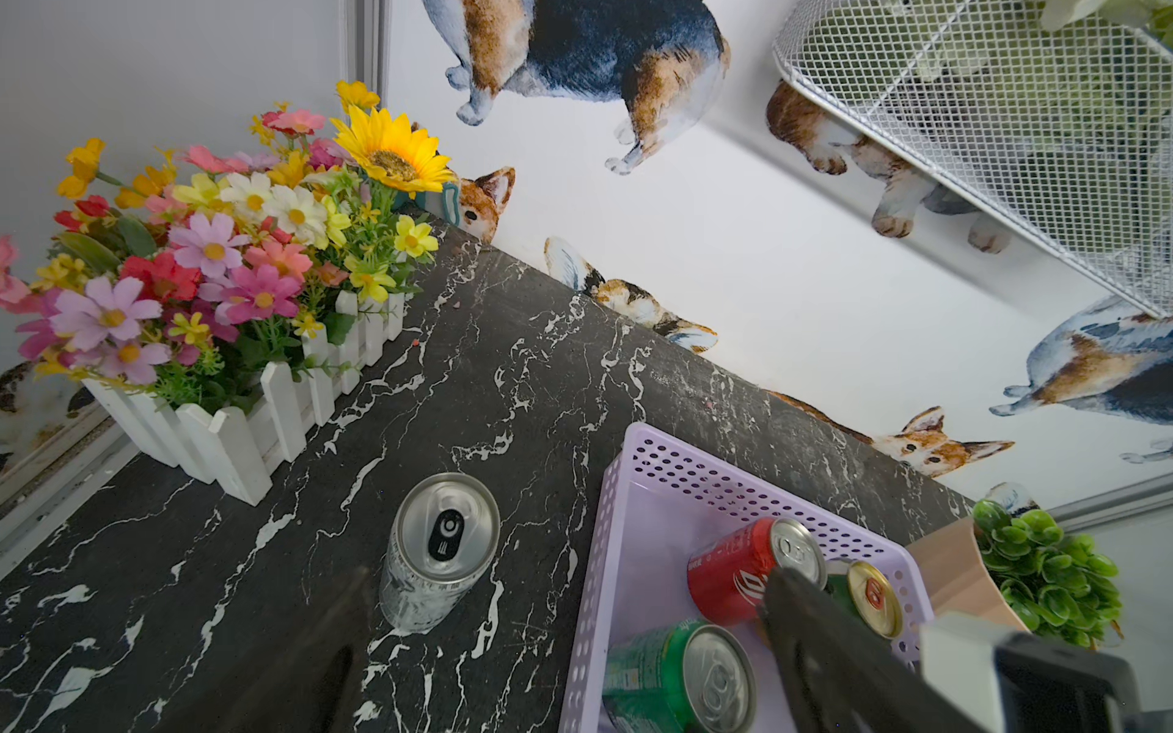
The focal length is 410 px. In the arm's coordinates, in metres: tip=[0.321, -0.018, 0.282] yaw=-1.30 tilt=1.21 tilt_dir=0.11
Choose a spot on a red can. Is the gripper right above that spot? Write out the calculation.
Red can: at (730, 568)
Spot straight below the gripper: (423, 684)
Error right in the picture ~ 0.232 m
Error up in the picture ~ 0.077 m
Picture right, in the arm's axes = (cos(yaw), sin(yaw)) = (cos(-1.30), sin(-1.30)) = (0.267, -0.964)
Picture up, in the arm's axes = (-sin(yaw), cos(yaw)) = (0.964, 0.267)
Move = error right * picture right + error up * picture up = 0.232 * (0.267, -0.964) + 0.077 * (0.964, 0.267) = (0.136, -0.203) m
New position = tip + move = (0.321, -0.018) + (0.136, -0.203) = (0.457, -0.221) m
Distance to move = sqrt(0.136**2 + (-0.203)**2) = 0.244 m
Lined up (within 0.02 m)? 0.244 >= 0.02, so no
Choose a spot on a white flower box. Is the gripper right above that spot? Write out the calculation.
White flower box: at (230, 446)
Spot straight below the gripper: (423, 684)
Error right in the picture ~ -0.147 m
Error up in the picture ~ 0.099 m
Picture right, in the arm's axes = (cos(yaw), sin(yaw)) = (cos(-1.30), sin(-1.30)) = (0.267, -0.964)
Picture up, in the arm's axes = (-sin(yaw), cos(yaw)) = (0.964, 0.267)
Move = error right * picture right + error up * picture up = -0.147 * (0.267, -0.964) + 0.099 * (0.964, 0.267) = (0.056, 0.168) m
New position = tip + move = (0.321, -0.018) + (0.056, 0.168) = (0.377, 0.150) m
Distance to move = sqrt(0.056**2 + 0.168**2) = 0.177 m
Lined up (within 0.02 m)? 0.177 >= 0.02, so no
